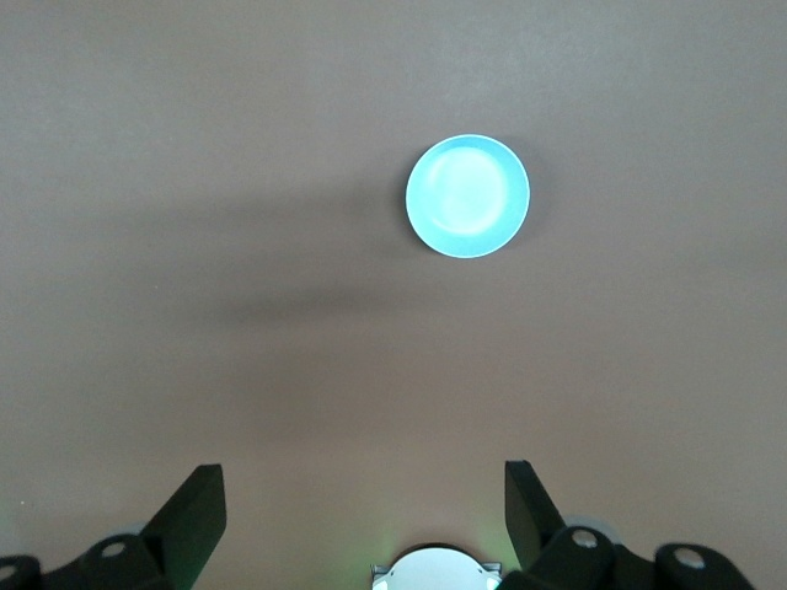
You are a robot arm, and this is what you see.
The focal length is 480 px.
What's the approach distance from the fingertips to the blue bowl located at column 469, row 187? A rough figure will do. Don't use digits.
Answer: thirty-five centimetres
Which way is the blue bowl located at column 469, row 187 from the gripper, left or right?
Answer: right
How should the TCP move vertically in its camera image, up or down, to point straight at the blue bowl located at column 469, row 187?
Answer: up
